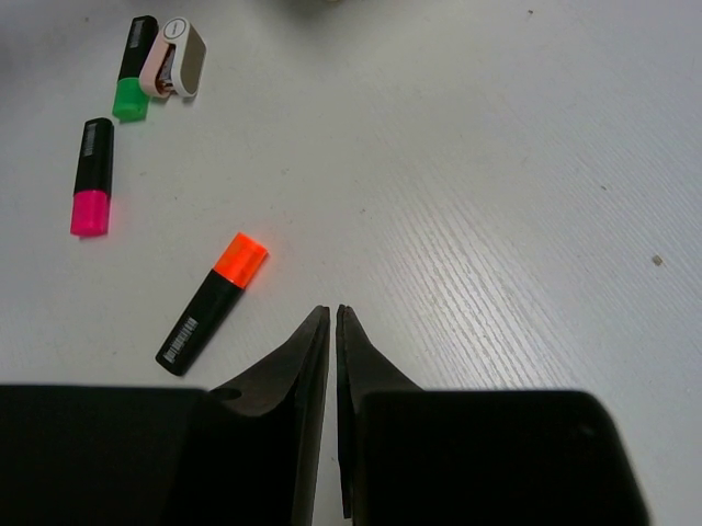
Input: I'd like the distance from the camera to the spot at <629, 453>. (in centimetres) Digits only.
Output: 23.5
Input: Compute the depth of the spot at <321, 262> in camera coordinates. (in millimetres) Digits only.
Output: 300
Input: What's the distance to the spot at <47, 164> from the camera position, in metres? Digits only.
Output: 0.374
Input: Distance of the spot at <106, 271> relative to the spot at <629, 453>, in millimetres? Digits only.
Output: 371
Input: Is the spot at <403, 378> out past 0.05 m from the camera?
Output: yes
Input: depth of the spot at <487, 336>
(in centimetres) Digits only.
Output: 26.6
